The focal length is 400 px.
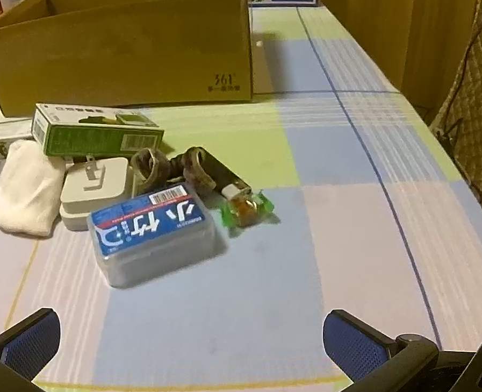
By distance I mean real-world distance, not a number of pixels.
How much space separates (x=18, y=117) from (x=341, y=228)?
0.432m

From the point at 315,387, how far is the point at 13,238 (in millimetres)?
271

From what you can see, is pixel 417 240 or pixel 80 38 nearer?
pixel 417 240

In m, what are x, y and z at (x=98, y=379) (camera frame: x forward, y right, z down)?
(0.217, -0.086, 0.113)

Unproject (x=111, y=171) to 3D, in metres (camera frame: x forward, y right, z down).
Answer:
(0.326, -0.108, -0.021)

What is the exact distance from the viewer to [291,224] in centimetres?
31.7

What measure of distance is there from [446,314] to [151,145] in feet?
0.972

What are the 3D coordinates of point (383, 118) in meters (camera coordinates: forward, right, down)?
(0.436, 0.164, -0.089)

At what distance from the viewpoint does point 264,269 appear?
283 mm

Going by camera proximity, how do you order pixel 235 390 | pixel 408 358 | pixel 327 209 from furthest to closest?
pixel 327 209
pixel 235 390
pixel 408 358

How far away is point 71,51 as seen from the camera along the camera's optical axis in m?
0.412

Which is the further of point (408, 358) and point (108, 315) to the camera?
point (108, 315)

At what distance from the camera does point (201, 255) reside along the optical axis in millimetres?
292

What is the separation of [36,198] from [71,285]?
0.292ft

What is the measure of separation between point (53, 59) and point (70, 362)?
0.350 meters

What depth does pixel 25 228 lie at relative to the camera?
30.4cm

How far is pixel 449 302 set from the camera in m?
0.252

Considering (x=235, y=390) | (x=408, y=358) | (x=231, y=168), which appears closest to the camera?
(x=408, y=358)

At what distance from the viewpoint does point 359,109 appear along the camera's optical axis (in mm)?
449

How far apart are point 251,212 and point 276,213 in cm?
2.5

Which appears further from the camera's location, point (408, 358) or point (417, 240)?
point (417, 240)

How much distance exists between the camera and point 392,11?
2.797ft

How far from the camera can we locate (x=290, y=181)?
35.6 cm
